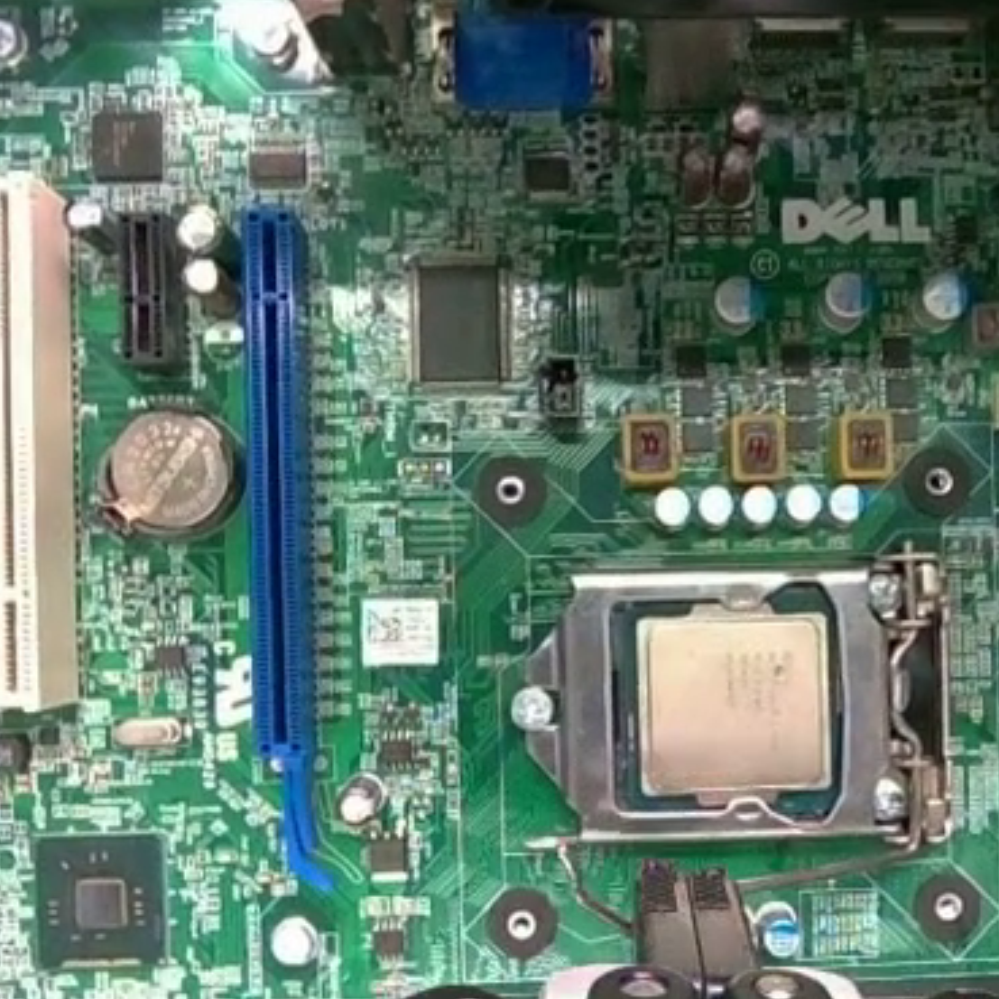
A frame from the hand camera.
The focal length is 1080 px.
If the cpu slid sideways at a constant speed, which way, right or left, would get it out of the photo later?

left

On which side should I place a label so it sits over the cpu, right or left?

right

